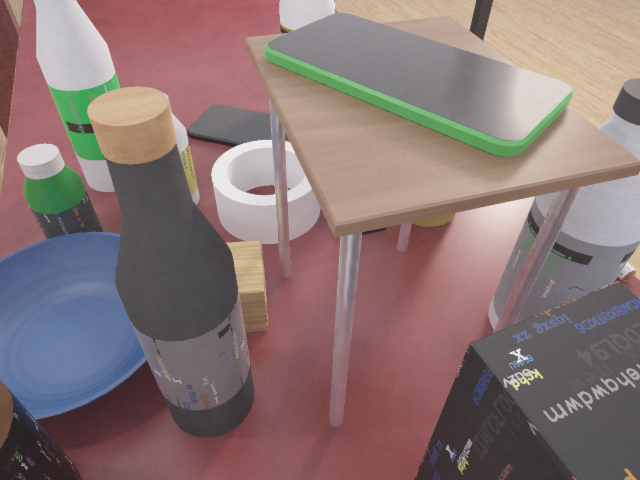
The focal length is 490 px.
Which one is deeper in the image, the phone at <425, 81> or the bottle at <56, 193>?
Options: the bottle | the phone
the bottle

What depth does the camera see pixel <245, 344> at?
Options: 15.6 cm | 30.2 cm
30.2 cm

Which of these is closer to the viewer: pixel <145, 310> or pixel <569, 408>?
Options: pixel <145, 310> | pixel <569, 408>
pixel <569, 408>

